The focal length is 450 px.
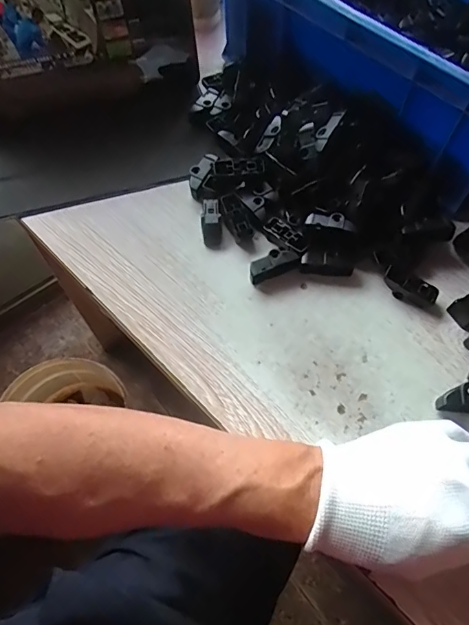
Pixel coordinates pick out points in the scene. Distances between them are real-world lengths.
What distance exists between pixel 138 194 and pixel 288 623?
0.93 meters

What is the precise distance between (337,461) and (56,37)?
0.46 metres

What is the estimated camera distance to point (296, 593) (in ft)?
3.15

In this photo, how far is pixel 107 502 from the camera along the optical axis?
28.1 centimetres

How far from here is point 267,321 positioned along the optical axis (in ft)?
1.29

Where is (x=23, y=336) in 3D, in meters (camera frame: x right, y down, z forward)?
(-0.562, 0.063, 1.207)

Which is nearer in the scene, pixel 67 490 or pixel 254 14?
pixel 67 490

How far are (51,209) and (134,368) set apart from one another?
2.643 feet

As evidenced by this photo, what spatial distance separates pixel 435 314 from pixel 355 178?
13.8cm

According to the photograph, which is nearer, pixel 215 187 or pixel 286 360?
pixel 286 360

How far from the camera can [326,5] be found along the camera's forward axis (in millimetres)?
383

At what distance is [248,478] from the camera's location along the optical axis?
0.29 metres

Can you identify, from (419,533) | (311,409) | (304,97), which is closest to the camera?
(419,533)

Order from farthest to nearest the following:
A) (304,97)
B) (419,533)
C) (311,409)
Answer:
1. (304,97)
2. (311,409)
3. (419,533)

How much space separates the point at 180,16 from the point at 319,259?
28.4cm

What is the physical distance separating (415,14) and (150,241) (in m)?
0.40

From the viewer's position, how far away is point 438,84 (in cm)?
35.6

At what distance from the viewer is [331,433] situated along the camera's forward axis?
35.0 cm

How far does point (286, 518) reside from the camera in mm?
281

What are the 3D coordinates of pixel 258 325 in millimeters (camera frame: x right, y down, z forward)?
(21, 12, 391)

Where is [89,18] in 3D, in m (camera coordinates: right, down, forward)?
(-0.142, -0.286, 0.442)

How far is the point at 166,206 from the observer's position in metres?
0.44
